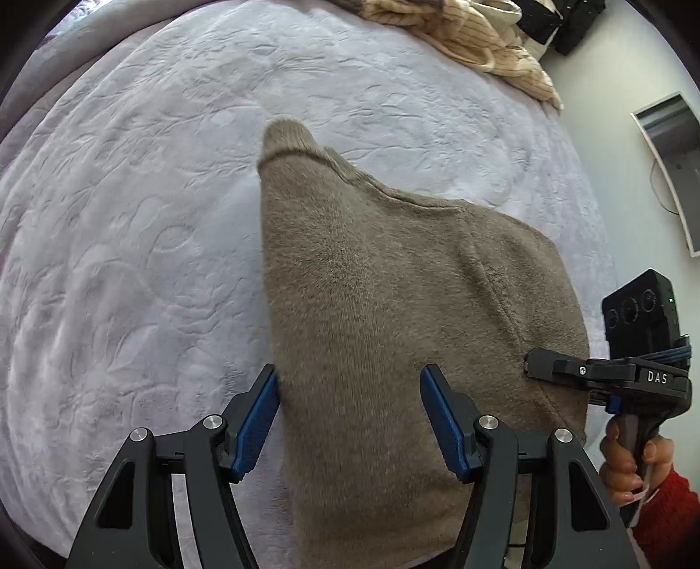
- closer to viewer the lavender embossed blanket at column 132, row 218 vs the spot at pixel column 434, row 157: The lavender embossed blanket at column 132, row 218.
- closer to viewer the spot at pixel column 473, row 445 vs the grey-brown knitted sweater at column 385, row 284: The spot at pixel column 473, row 445.
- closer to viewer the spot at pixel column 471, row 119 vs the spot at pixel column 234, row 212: The spot at pixel column 234, row 212.
